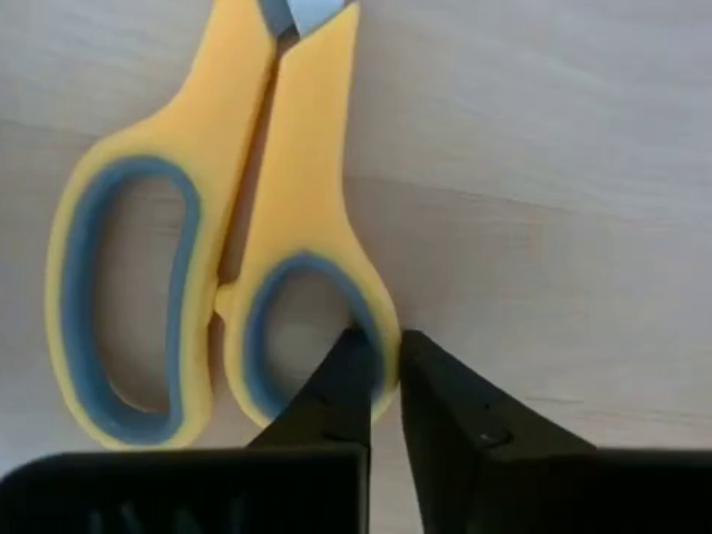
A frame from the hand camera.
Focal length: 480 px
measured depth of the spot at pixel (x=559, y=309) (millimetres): 111
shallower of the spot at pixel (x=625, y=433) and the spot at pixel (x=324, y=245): spot at pixel (x=324, y=245)
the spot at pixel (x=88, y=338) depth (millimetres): 101
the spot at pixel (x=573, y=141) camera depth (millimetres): 98
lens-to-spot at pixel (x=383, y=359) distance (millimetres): 98
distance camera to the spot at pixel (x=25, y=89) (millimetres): 88
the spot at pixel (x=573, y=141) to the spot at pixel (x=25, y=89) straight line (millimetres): 107
